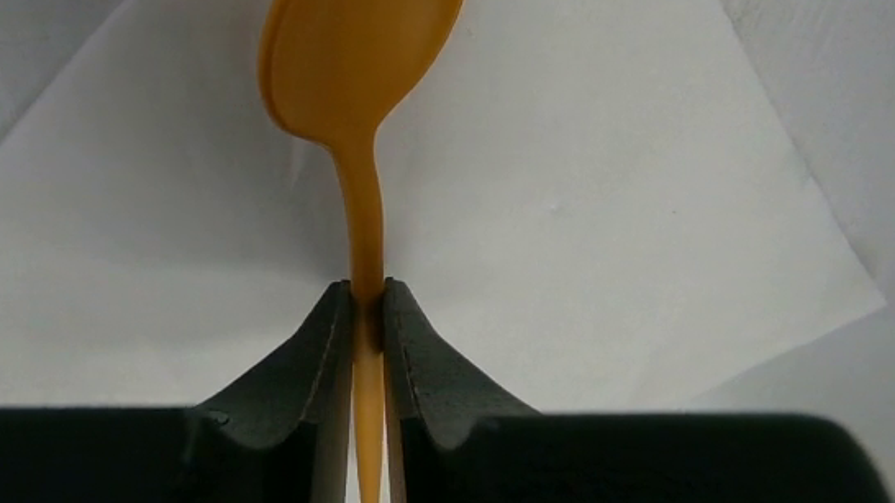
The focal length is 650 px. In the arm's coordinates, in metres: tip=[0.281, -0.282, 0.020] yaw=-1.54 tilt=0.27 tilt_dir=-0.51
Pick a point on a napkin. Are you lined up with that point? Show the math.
Napkin: at (582, 192)
Where the gripper would land: (367, 292)
Gap right in the picture ≈ 0.052 m
Gap up in the picture ≈ 0.017 m
Picture right, in the arm's axes = (cos(yaw), sin(yaw)) = (cos(-1.54), sin(-1.54)) = (0.031, -1.000)
Picture up, in the arm's axes = (-sin(yaw), cos(yaw)) = (1.000, 0.031)
Move = gap right × picture right + gap up × picture up = 0.052 × (0.031, -1.000) + 0.017 × (1.000, 0.031) = (0.019, -0.051) m
New position = tip + move = (0.281, -0.282) + (0.019, -0.051) = (0.300, -0.333) m
Length of the move = √(0.019² + (-0.051)²) = 0.054 m
Lined up (within 0.02 m)? 0.054 ≥ 0.02, so no
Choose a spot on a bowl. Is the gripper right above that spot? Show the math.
Bowl: at (367, 4)
Where the gripper would land: (367, 292)
Gap right in the picture ≈ 0.000 m
Gap up in the picture ≈ 0.068 m
Picture right, in the arm's axes = (cos(yaw), sin(yaw)) = (cos(-1.54), sin(-1.54)) = (0.031, -1.000)
Picture up, in the arm's axes = (-sin(yaw), cos(yaw)) = (1.000, 0.031)
Move = gap right × picture right + gap up × picture up = 0.000 × (0.031, -1.000) + 0.068 × (1.000, 0.031) = (0.068, 0.002) m
New position = tip + move = (0.281, -0.282) + (0.068, 0.002) = (0.349, -0.280) m
Length of the move = √(0.068² + 0.002²) = 0.068 m
Lined up (within 0.02 m)? 0.068 ≥ 0.02, so no
